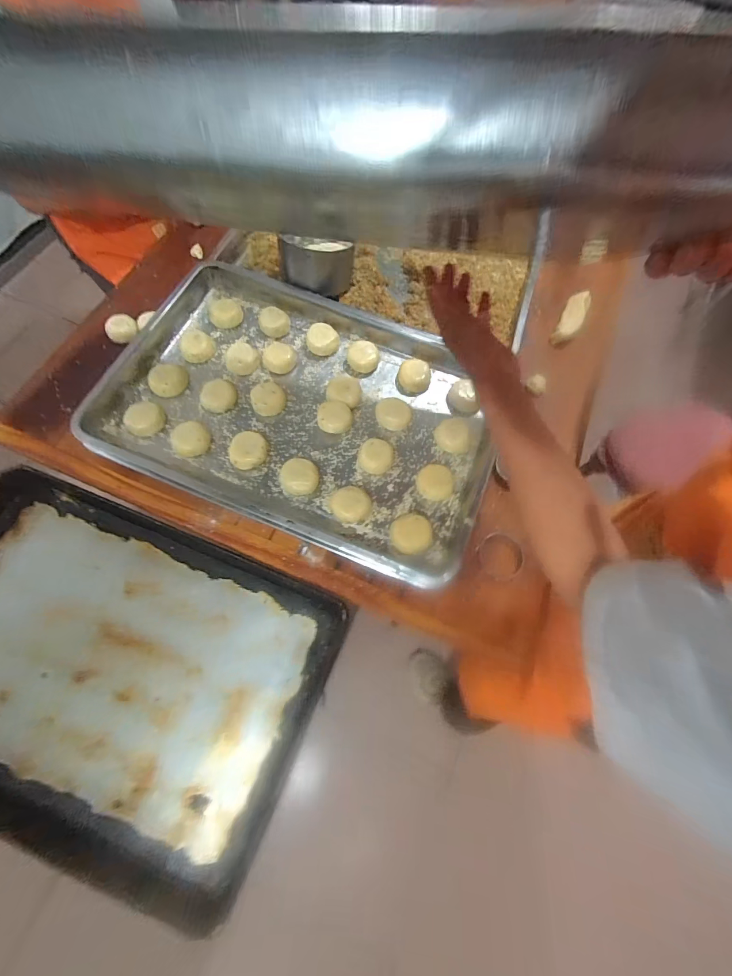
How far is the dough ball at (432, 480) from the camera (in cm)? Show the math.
Edge pixels: (415, 483), (454, 483)
Real size ≈ 6.0 cm
Apparent size = 454 - 415 = 39 px
Focal length ≈ 380 px
Depth = focal length · real size / apparent size = 380 · 6.0 / 39 = 58.5 cm
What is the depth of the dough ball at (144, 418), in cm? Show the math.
Edge pixels: (122, 419), (165, 418)
Real size ≈ 6.8 cm
Apparent size = √((165 - 122)² + (419 - 418)²) = 43 px
Depth = focal length · real size / apparent size = 380 · 6.8 / 43 = 60.1 cm
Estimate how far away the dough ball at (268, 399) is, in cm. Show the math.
Edge pixels: (268, 380), (268, 417)
Real size ≈ 6.0 cm
Apparent size = 417 - 380 = 37 px
Depth = focal length · real size / apparent size = 380 · 6.0 / 37 = 61.6 cm
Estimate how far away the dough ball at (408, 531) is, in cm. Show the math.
Edge pixels: (389, 534), (433, 534)
Real size ≈ 6.2 cm
Apparent size = 433 - 389 = 44 px
Depth = focal length · real size / apparent size = 380 · 6.2 / 44 = 53.5 cm
